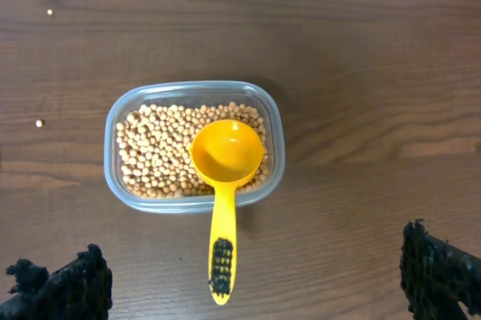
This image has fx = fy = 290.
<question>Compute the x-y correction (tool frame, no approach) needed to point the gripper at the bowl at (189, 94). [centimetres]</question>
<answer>Correction is 5.4 cm to the left and 1.2 cm up.</answer>
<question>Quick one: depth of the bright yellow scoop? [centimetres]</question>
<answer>I'd estimate 27.7 cm.</answer>
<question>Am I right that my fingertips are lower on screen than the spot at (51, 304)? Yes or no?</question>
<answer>No.</answer>
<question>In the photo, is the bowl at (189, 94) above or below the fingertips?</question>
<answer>In the photo, the bowl at (189, 94) is above the fingertips.</answer>
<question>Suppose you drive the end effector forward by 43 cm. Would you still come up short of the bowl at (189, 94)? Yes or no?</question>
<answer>no</answer>
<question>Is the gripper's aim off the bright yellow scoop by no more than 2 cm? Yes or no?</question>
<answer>no</answer>
